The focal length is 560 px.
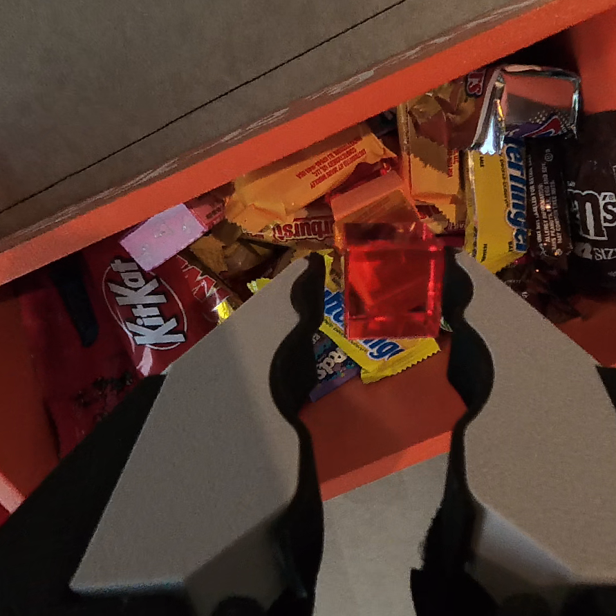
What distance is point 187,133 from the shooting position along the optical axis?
0.26 metres

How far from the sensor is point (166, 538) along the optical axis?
71 mm

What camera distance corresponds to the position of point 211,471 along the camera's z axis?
0.261ft

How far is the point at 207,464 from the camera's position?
0.265 feet

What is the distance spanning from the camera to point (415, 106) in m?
0.20

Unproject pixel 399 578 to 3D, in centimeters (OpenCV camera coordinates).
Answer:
(6.4, 17.7, 36.2)

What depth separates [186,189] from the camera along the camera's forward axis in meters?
0.16

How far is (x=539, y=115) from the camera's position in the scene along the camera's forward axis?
0.19 meters

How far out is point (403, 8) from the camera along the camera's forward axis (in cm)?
23.0

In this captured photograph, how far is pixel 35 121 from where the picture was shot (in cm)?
25.7

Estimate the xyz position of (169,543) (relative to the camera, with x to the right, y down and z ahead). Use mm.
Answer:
(-16, 28, 71)
